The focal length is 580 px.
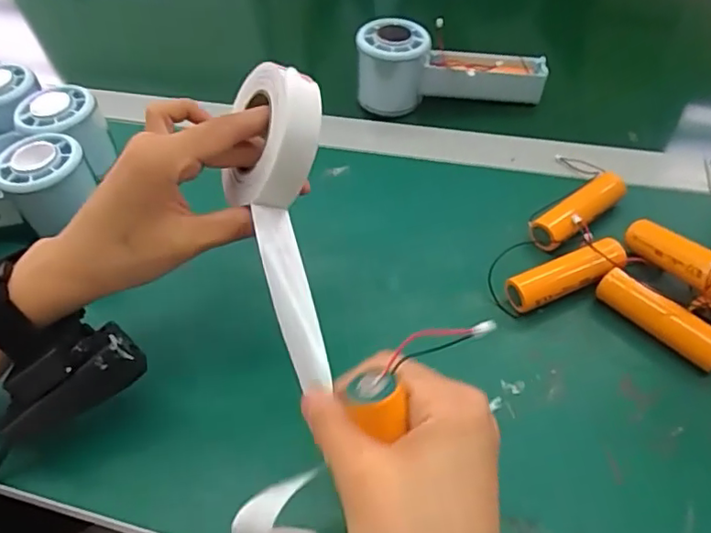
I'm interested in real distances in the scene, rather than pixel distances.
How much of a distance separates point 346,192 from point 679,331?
239 millimetres

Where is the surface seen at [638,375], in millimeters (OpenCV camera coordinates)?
(155, 60, 318)

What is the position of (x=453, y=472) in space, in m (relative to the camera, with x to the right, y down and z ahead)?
(0.033, 0.069, 0.195)

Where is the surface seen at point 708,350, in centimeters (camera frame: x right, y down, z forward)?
(18.7, 4.4, 30.6)

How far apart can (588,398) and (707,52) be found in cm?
64.7

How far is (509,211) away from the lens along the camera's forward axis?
0.406 meters

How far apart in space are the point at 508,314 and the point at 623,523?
12.6 cm

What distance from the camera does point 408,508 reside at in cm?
19.2

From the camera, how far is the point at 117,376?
296 mm

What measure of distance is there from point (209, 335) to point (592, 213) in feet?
0.846

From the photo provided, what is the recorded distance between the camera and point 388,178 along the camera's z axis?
0.441 metres

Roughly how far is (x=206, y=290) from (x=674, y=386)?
276mm

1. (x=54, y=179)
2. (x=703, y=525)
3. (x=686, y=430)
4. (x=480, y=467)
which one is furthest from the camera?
(x=54, y=179)

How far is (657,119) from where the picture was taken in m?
0.844

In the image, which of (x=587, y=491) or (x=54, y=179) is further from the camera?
(x=54, y=179)

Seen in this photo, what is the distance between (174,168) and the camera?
0.268 metres

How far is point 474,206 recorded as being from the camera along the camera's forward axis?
1.367ft

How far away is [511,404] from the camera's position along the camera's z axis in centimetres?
31.0

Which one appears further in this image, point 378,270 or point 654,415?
point 378,270

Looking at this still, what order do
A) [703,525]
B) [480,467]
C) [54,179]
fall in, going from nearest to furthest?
1. [480,467]
2. [703,525]
3. [54,179]

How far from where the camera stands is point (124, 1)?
97.4 centimetres

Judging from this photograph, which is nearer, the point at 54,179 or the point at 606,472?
the point at 606,472

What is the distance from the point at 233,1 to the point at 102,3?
29.5 cm
